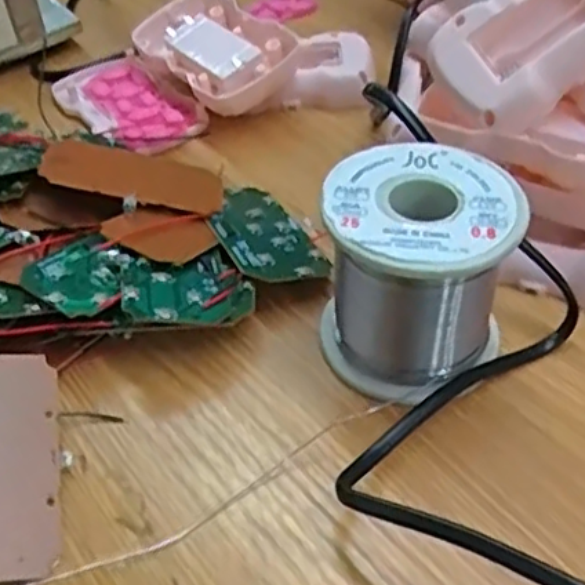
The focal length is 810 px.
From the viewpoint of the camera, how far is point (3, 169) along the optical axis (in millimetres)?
332

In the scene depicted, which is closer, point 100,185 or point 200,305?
point 200,305

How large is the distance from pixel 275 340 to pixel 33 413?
91 millimetres

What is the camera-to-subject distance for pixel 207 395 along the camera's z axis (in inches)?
11.28

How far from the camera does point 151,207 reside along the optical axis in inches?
12.81

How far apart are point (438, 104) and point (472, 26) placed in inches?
1.21

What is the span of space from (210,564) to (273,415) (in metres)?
0.06

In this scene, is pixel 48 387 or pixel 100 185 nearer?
pixel 48 387

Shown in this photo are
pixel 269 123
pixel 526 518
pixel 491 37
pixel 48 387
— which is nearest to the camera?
pixel 526 518

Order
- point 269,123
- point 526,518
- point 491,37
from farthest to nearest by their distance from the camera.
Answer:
point 269,123 → point 491,37 → point 526,518

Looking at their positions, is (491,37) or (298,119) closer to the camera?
(491,37)

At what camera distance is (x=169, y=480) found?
0.841 ft

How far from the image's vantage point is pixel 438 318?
259 millimetres

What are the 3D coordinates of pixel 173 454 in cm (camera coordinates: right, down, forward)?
(-3.9, 5.3, 26.3)

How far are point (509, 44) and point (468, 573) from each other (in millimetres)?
191

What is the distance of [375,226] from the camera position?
0.24 meters

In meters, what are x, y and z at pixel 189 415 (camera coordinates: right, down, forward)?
(-0.035, 0.042, 0.277)

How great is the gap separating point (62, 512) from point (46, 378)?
4.8 centimetres

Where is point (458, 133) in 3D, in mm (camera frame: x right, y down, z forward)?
(63, -61, 311)

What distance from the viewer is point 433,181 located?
0.26 metres

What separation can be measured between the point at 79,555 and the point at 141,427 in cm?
4.9

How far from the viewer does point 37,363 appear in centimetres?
27.3

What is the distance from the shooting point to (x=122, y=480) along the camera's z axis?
257 millimetres
